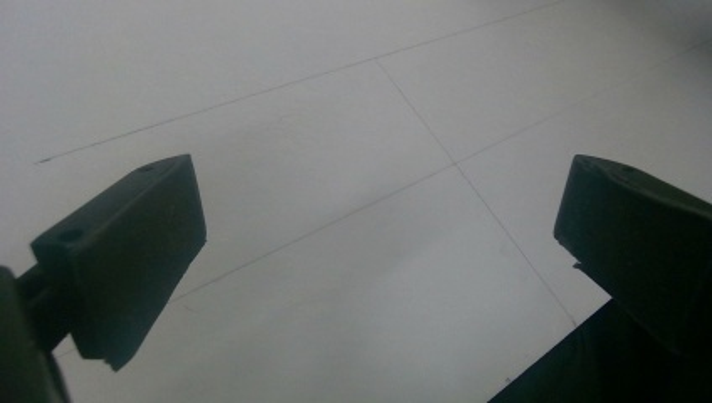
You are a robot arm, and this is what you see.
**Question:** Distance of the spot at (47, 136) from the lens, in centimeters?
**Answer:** ~18.3 centimeters

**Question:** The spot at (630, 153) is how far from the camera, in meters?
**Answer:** ~0.251 meters

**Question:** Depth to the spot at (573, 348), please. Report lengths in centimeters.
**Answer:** ~18.1 centimeters

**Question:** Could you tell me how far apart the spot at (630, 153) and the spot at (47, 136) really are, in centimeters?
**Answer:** ~35.3 centimeters

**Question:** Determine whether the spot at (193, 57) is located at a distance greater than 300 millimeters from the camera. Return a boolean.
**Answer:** false

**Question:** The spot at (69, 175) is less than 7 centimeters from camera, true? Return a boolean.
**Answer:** false

